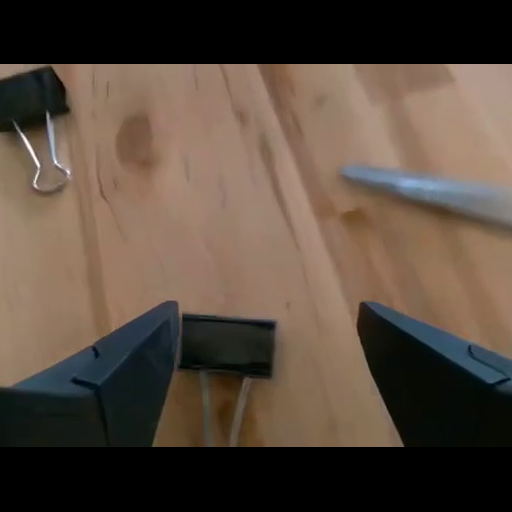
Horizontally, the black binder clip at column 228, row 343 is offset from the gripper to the left.
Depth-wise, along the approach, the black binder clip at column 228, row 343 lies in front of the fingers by 9 millimeters.
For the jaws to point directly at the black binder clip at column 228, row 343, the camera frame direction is down.
